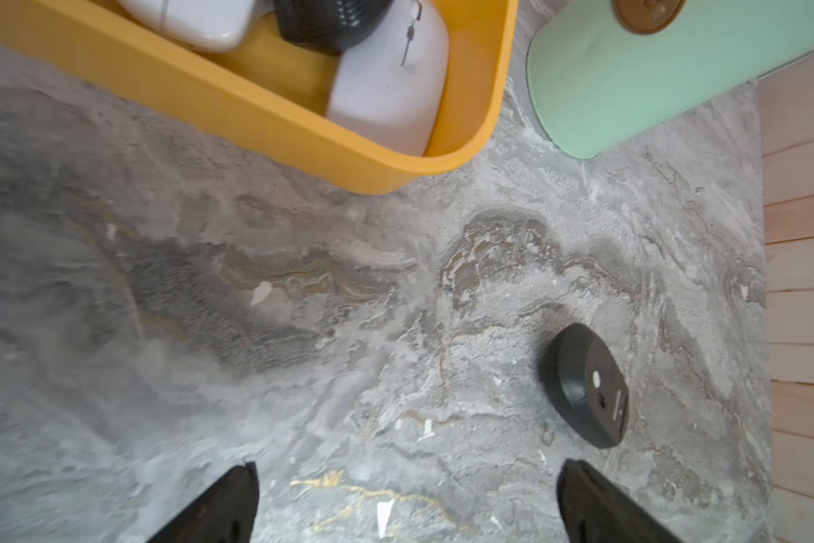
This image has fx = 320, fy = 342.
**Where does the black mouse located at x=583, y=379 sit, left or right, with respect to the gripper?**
Right.

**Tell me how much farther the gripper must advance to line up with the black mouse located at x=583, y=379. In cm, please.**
9.8 centimeters.

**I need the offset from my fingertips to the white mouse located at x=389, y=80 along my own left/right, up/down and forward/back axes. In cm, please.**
Left by 0.9 centimeters, up by 10.4 centimeters, forward by 12.3 centimeters.

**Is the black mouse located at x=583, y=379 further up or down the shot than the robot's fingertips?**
Up.

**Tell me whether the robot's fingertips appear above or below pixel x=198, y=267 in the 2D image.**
Below.

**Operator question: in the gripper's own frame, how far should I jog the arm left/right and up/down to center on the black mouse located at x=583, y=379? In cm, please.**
Right by 11.3 centimeters, down by 5.2 centimeters.

